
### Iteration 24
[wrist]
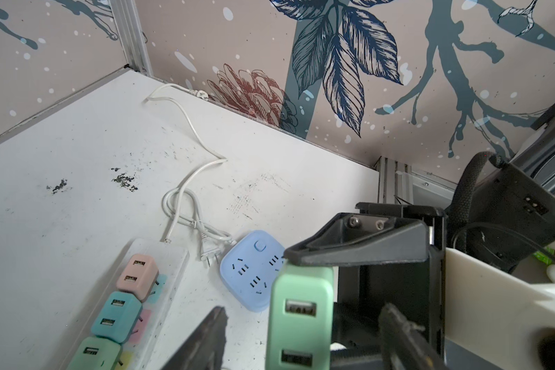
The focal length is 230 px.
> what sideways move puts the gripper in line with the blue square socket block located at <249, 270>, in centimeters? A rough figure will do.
8 left

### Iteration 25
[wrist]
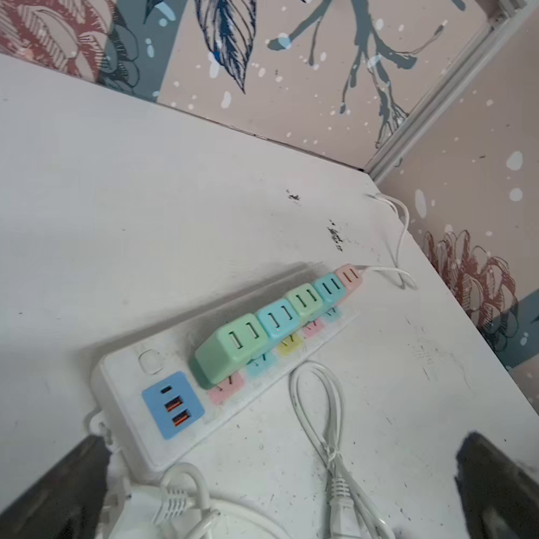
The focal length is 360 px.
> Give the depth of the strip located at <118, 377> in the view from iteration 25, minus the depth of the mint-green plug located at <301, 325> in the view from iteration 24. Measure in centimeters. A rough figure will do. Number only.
15
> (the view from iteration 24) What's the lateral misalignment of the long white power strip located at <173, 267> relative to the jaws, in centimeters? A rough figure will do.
18 left
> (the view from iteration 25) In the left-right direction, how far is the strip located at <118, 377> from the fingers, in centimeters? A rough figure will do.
10 left
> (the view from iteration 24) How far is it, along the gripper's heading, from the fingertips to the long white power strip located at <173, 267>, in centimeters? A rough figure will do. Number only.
19
